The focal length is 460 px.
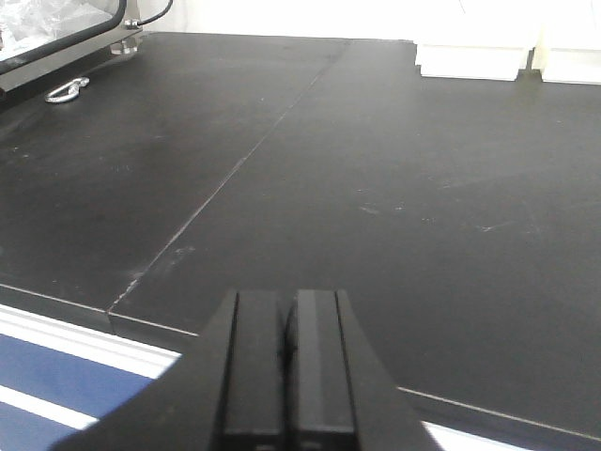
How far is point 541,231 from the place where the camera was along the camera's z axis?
0.37 metres

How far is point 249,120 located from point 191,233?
0.24 metres

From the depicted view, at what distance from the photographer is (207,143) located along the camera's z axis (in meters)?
0.55

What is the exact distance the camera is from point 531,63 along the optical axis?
0.71m

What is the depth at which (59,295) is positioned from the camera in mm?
343

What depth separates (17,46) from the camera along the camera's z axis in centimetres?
69.7

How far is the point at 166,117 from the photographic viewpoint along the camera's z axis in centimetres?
62.5

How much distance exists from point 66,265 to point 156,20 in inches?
31.06

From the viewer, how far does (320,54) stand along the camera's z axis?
851mm

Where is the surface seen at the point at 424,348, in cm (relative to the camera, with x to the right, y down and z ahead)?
(8.2, 8.7, 28.2)

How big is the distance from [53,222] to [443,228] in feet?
1.13

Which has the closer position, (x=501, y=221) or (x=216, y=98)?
(x=501, y=221)

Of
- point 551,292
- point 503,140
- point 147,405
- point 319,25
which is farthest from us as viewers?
point 319,25

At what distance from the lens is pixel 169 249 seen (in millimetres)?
381

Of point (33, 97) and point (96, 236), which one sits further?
point (33, 97)

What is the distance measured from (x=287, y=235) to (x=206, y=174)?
0.472 ft

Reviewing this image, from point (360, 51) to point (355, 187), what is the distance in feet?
1.59

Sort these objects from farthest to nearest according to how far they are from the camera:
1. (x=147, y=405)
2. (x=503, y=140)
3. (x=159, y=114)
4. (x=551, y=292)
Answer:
1. (x=159, y=114)
2. (x=503, y=140)
3. (x=551, y=292)
4. (x=147, y=405)

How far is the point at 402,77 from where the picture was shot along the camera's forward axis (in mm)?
703

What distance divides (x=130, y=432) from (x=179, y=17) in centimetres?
102.8

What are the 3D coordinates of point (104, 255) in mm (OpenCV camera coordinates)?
(-151, 41, 380)

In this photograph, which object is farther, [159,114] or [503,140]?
[159,114]

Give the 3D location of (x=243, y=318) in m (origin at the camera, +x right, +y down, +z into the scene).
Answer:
(-0.010, 0.025, 0.100)
